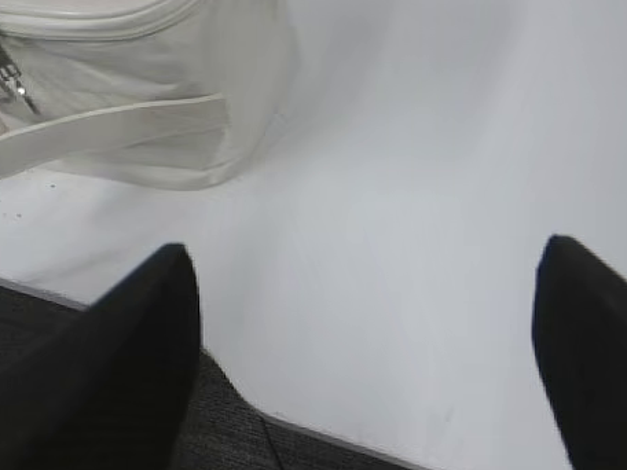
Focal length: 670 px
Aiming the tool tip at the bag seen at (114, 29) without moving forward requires 0.103 meters to the left and 0.005 meters up.
